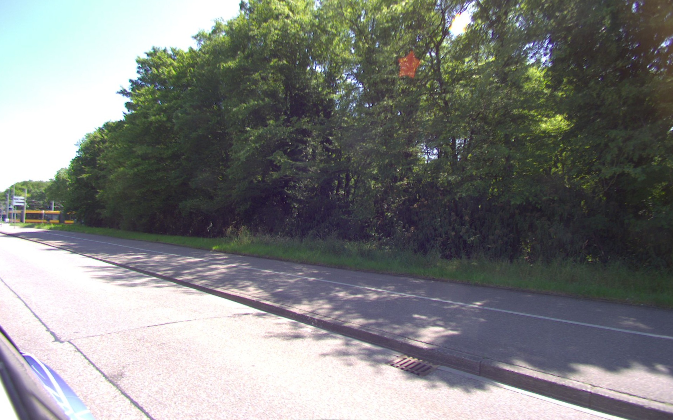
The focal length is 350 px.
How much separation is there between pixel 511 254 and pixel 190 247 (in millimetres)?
14459

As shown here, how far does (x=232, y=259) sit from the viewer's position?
13968 millimetres

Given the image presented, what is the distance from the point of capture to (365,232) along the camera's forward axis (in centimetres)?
1770

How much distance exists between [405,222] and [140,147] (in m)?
23.6

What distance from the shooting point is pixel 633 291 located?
6990 millimetres

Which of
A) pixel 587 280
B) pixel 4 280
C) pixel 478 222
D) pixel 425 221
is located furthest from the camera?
pixel 425 221

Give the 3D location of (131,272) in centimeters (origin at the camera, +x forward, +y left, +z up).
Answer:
(1088, 623, -192)

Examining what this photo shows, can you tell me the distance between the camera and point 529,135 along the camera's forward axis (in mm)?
10279

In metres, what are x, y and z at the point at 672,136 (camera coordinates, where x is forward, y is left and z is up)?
(7.90, -7.70, 1.60)

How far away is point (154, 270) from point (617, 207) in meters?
13.6

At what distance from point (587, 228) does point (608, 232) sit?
19.9 inches

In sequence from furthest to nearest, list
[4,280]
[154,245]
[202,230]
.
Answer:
[202,230], [154,245], [4,280]

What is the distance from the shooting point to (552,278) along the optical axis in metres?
8.07

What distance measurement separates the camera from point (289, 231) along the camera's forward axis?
18079mm

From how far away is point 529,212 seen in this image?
1150cm

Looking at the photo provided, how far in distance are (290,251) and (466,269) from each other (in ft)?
22.6

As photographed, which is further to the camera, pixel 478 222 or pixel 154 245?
pixel 154 245

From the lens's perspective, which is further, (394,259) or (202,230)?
(202,230)

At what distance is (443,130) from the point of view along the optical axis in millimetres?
10715

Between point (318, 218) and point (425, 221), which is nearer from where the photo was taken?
point (425, 221)

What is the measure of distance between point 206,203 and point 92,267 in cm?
974

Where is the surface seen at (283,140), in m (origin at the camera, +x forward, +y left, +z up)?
(18.26, 2.52, 3.49)

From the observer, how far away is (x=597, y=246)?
10276mm
